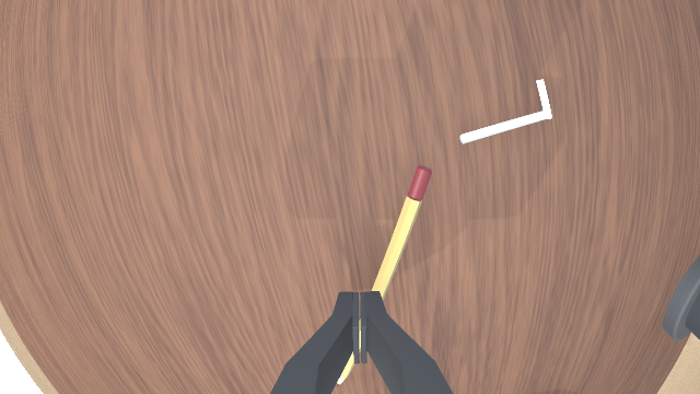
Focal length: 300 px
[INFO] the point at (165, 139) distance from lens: 5.3 inches
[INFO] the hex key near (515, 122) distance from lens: 4.7 inches
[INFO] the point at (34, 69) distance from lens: 4.9 inches
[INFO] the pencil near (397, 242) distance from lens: 5.4 inches
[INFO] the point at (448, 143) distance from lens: 5.1 inches
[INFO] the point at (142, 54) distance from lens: 4.8 inches
